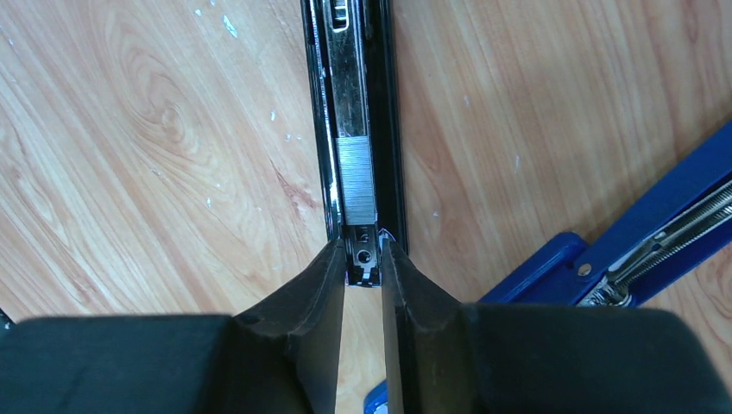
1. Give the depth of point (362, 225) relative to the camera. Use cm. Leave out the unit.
15.0
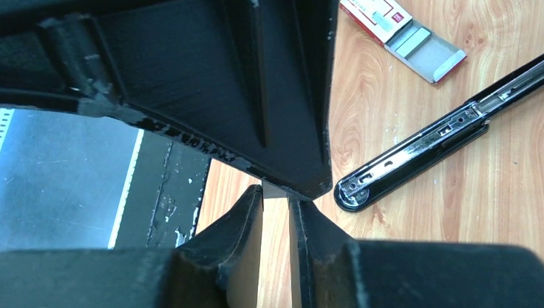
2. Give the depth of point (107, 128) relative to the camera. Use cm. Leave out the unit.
48.0
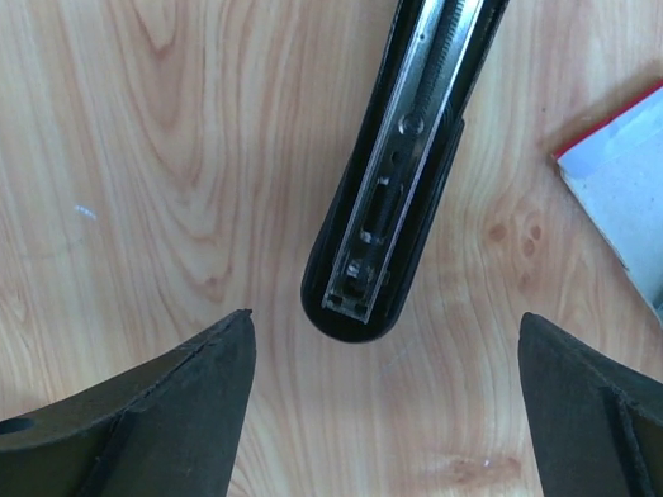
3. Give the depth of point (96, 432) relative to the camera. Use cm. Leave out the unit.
7.4
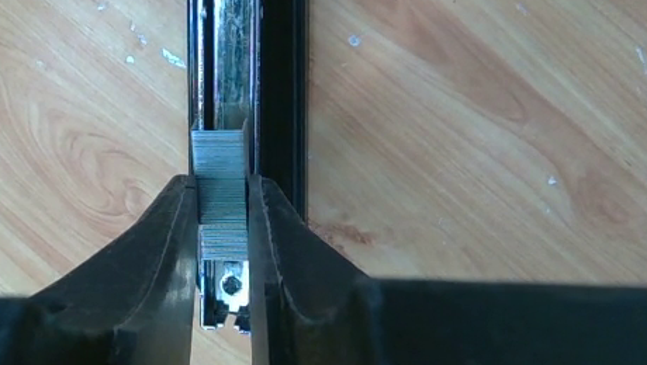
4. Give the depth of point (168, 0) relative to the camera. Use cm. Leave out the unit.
17.0
